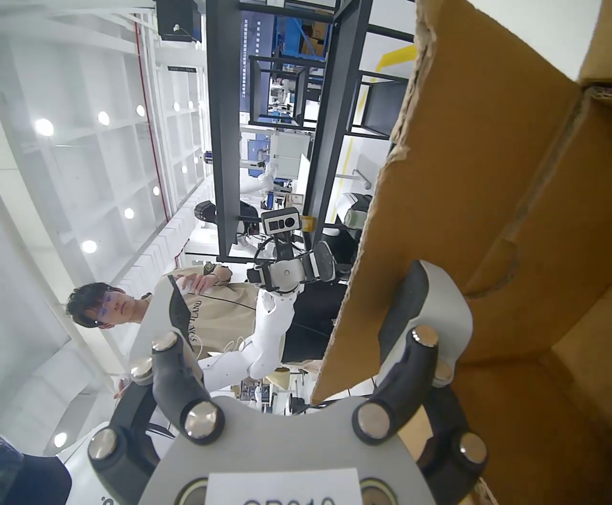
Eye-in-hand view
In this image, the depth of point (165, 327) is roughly 9 cm.
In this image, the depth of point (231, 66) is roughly 63 cm.
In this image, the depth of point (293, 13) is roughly 64 cm.
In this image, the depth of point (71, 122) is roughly 331 cm.
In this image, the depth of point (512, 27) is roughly 27 cm.
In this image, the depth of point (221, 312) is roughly 89 cm.
